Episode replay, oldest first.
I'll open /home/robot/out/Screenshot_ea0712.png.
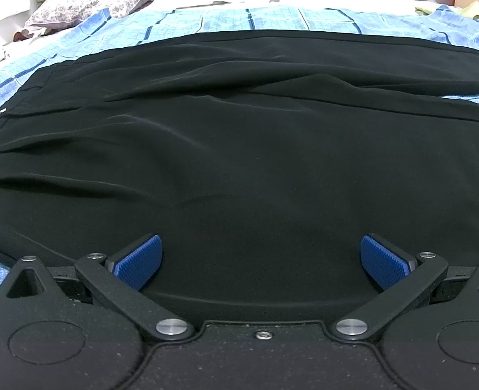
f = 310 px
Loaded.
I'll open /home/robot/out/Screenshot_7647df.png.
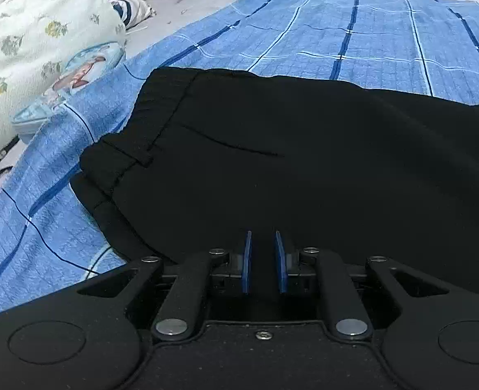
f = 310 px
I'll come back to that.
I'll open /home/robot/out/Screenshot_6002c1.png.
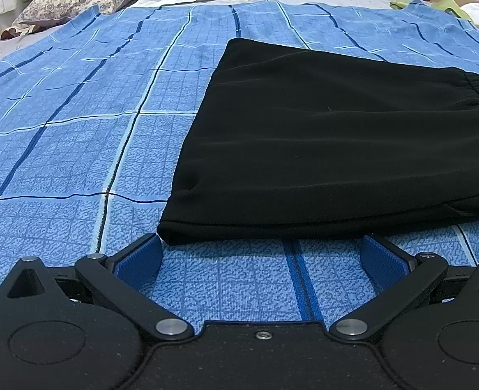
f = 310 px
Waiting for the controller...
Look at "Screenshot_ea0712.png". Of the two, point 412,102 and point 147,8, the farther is point 147,8.
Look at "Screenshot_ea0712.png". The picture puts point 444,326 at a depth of 5.3 cm.
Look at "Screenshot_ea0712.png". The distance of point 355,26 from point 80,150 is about 54.0 cm.
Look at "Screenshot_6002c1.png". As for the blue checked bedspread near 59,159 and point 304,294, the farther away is the blue checked bedspread near 59,159.
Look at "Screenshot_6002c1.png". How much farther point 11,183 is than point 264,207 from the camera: 5.4 cm.
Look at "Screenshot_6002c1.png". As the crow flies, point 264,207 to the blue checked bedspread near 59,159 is 17.8 cm.
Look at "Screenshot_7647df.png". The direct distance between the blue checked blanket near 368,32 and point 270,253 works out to 39.0 cm.
